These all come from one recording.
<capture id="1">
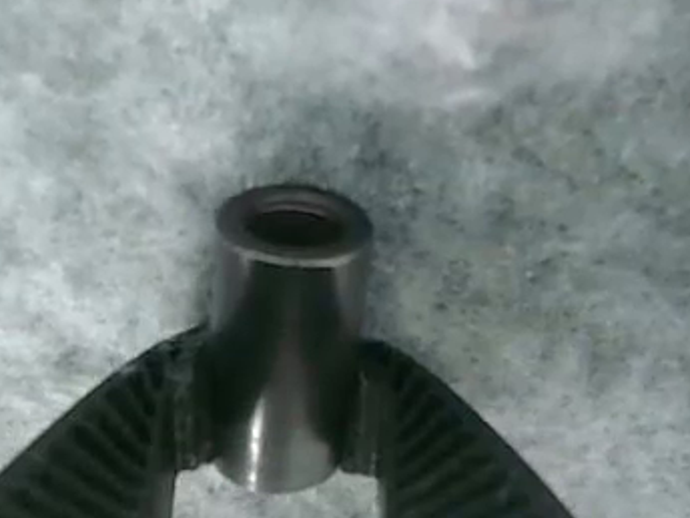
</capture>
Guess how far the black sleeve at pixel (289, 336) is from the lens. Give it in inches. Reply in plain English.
Looks like 3.9 in.
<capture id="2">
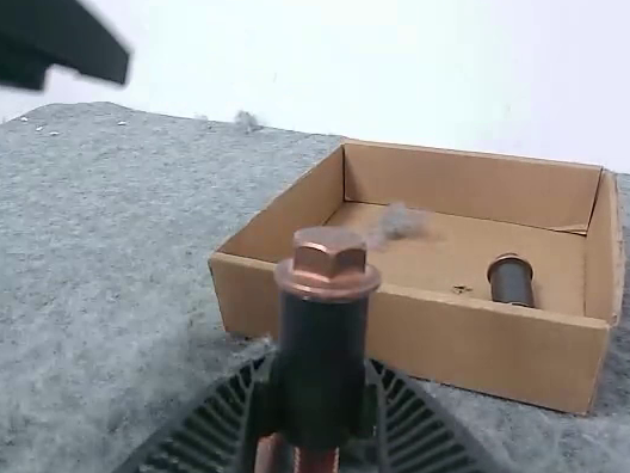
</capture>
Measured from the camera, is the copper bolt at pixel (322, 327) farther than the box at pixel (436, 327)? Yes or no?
No
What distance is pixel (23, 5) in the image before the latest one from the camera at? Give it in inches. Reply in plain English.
3.9 in or so.
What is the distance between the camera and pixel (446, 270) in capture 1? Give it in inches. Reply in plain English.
4.5 in from the camera.
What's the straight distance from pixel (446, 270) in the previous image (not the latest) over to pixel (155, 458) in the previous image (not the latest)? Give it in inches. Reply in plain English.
About 1.6 in apart.
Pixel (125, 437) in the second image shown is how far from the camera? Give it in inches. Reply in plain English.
That's 7.8 in.
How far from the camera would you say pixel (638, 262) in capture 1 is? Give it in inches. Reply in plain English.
I'd say 4.4 in.
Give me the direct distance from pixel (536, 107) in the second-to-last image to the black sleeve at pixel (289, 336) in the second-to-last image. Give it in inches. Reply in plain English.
Roughly 1.5 in in a straight line.
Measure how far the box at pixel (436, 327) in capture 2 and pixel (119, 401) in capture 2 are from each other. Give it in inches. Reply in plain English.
About 4.9 in apart.
